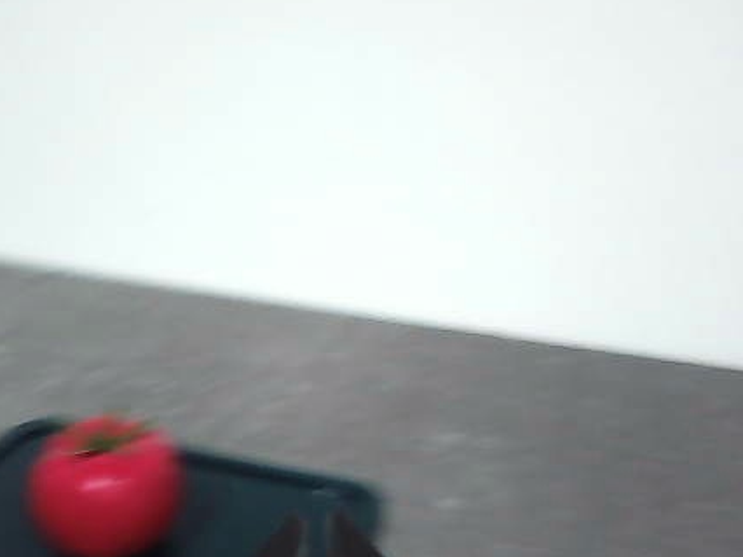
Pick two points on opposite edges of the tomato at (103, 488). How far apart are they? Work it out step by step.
True size ≈ 8.1 cm
Edges: (27, 488), (180, 488)
Size in pixels = 180 - 27 = 153 px
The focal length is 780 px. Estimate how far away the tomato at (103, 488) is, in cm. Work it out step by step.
Distance from the camera = focal length · true size / size in pixels = 780 · 8.1 / 153 = 41.3 cm
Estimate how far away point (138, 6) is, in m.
0.711
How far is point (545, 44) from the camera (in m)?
0.626
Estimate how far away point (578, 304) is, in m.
0.706
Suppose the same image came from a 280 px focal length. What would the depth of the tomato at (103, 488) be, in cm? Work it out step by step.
Distance from the camera = focal length · true size / size in pixels = 280 · 8.1 / 153 = 14.8 cm
